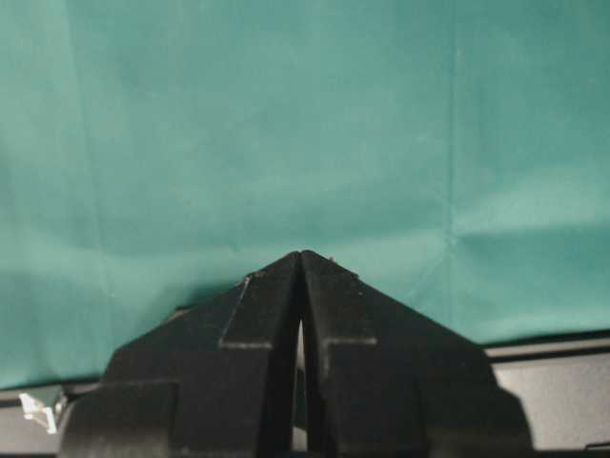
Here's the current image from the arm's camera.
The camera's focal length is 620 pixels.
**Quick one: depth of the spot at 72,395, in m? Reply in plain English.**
Measured from the camera, the spot at 72,395 is 0.357 m away.

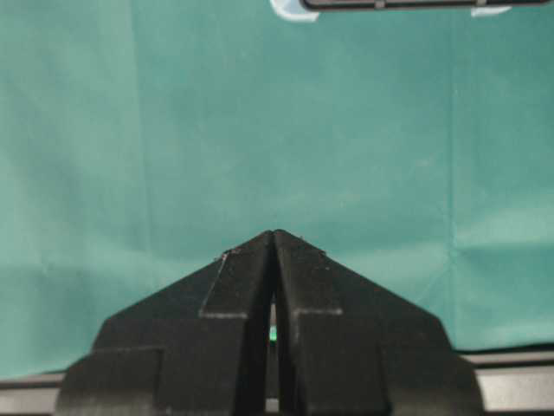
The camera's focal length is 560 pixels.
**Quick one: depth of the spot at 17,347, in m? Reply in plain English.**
Measured from the camera, the spot at 17,347 is 0.439 m away.

